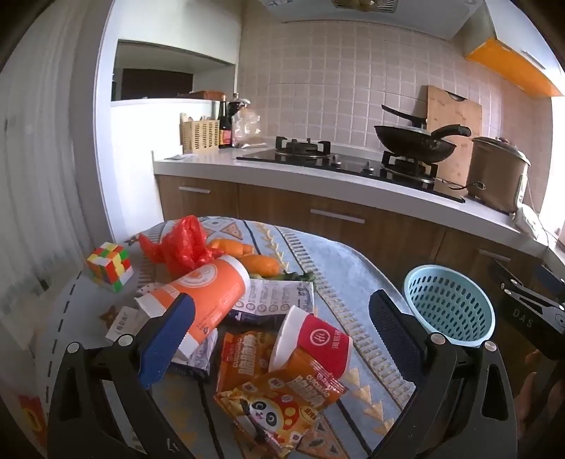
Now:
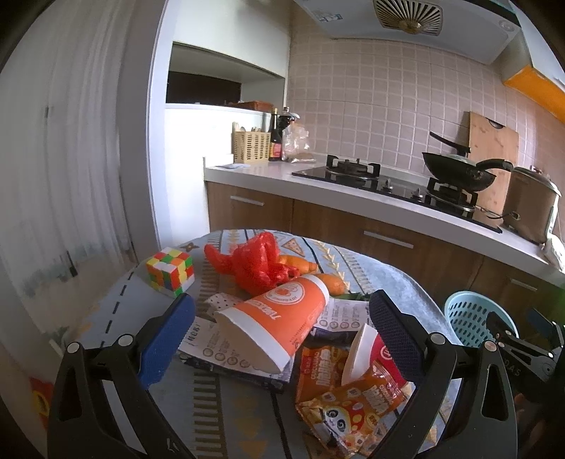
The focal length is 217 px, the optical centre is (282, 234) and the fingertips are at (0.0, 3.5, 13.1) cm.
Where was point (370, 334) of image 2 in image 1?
[297, 317]
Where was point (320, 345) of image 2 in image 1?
[245, 330]
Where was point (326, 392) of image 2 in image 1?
[246, 382]
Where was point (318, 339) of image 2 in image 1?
[244, 324]
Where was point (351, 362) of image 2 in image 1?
[275, 349]
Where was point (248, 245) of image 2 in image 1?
[172, 231]
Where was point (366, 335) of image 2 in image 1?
[291, 318]
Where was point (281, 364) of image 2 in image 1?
[187, 351]
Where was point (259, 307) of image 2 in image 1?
[168, 291]
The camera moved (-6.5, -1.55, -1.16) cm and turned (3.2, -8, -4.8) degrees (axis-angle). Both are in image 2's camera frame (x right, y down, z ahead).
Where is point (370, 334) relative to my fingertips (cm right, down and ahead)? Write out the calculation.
Same point in image 1: (297, 317)
Lens distortion: too large to triangulate
Depth ≈ 21.9 cm
Right of the camera ≈ 10.3 cm
Down from the camera ≈ 11.8 cm
Offset = (right, down, depth) - fingertips = (10.3, 11.8, 21.9) - (0.0, 3.5, 13.1) = (10.3, 8.3, 8.8) cm
If I closed now, would that point be between the fingertips? no
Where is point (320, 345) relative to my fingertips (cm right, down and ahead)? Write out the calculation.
Same point in image 1: (245, 330)
Lens distortion: too large to triangulate
Depth ≈ 24.3 cm
Right of the camera ≈ 4.8 cm
Down from the camera ≈ 13.9 cm
Offset = (right, down, depth) - fingertips = (4.8, 13.9, 24.3) - (0.0, 3.5, 13.1) = (4.8, 10.4, 11.2) cm
If I closed now, would that point be between the fingertips? no
